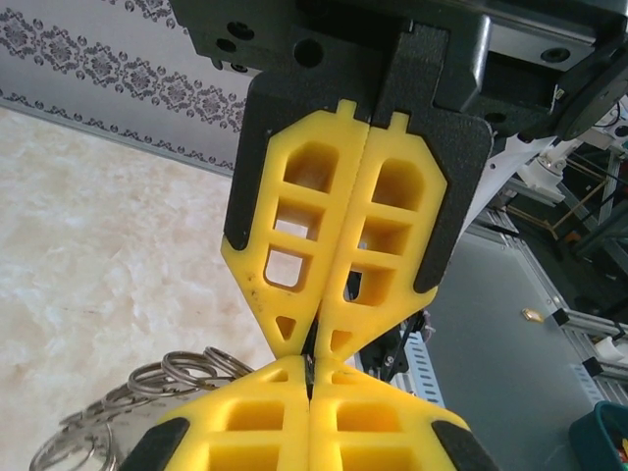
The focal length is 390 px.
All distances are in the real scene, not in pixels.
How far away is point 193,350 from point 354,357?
212 mm

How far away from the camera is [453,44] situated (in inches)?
3.10

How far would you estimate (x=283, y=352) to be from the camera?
3.70 inches

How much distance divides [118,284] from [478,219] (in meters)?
0.845

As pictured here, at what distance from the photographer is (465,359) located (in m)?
0.596

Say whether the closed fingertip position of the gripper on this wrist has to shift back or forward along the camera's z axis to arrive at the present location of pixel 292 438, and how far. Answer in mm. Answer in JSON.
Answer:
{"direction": "back", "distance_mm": 35}

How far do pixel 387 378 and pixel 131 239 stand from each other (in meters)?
0.371

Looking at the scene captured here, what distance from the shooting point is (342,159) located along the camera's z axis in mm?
82

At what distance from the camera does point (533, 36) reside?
0.285ft

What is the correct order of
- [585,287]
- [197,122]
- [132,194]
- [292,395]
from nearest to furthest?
[292,395]
[132,194]
[197,122]
[585,287]

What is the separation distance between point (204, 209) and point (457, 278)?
49.1 cm

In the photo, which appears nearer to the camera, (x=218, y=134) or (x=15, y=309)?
(x=15, y=309)

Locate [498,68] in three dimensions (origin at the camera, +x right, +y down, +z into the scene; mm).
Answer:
(51, -46, 102)

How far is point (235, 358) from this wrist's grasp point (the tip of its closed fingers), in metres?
0.368

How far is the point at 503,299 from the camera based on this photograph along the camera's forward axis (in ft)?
2.497

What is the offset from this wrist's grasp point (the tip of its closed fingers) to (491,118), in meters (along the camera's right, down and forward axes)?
(0.053, -0.070, 0.019)

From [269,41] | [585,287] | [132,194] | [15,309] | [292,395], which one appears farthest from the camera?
[585,287]

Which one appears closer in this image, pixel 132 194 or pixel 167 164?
pixel 132 194

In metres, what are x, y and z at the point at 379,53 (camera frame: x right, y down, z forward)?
(0.016, -0.040, 0.083)

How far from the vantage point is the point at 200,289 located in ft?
1.588

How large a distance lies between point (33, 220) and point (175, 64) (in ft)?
1.076

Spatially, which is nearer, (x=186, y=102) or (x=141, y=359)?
(x=141, y=359)

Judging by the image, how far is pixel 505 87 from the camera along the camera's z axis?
10.4 cm

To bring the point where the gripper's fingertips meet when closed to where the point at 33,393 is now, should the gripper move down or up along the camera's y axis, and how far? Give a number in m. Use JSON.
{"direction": "down", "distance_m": 0.102}

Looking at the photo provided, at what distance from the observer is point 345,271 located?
8.9cm

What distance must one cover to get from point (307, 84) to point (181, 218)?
0.510m

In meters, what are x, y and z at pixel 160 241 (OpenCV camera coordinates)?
(-0.195, 0.004, 0.511)
